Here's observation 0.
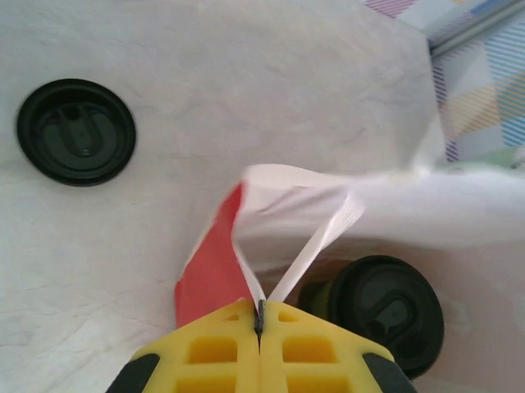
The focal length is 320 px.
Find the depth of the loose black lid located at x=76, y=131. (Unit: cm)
28.1 centimeters
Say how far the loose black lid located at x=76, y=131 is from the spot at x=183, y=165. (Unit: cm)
10.7 centimeters
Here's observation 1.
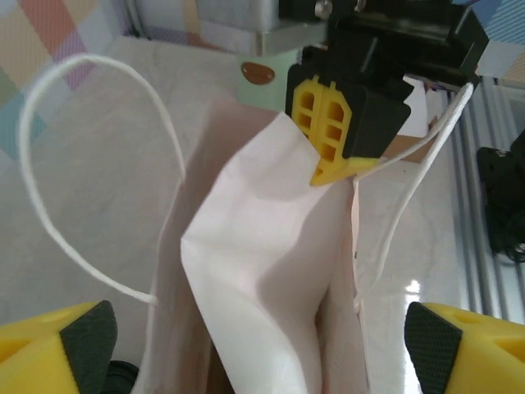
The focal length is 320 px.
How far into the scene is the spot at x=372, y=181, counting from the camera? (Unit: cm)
52.4 centimeters
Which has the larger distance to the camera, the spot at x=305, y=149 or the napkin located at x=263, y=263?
the napkin located at x=263, y=263
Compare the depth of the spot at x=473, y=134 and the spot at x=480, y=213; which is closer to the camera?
the spot at x=480, y=213
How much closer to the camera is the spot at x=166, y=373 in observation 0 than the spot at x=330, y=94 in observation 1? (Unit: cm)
10.5 centimeters
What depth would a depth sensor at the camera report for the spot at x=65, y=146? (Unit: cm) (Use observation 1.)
54.3 centimeters
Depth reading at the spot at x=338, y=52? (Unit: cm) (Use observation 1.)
15.3 centimeters
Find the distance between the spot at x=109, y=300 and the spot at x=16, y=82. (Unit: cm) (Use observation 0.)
21.0 centimeters
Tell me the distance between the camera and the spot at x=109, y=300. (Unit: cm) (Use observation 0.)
28.8 centimeters
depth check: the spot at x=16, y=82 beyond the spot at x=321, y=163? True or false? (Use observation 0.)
false
